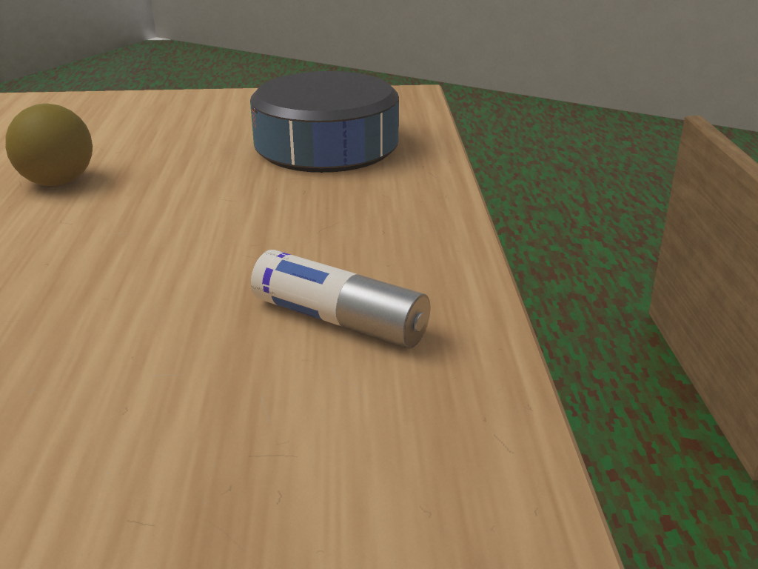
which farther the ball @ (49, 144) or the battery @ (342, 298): the ball
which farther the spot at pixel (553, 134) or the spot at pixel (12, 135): the spot at pixel (553, 134)
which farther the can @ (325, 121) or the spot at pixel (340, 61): the spot at pixel (340, 61)
